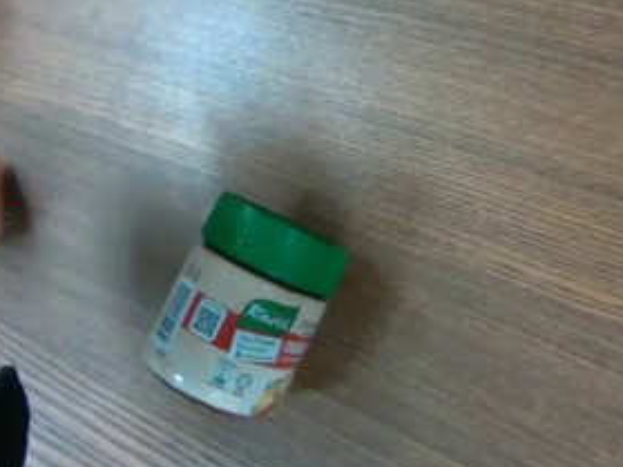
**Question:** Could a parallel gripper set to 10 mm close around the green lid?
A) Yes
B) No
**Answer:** B

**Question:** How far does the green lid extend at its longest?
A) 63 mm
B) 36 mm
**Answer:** A

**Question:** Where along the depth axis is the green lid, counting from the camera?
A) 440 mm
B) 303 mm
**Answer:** B

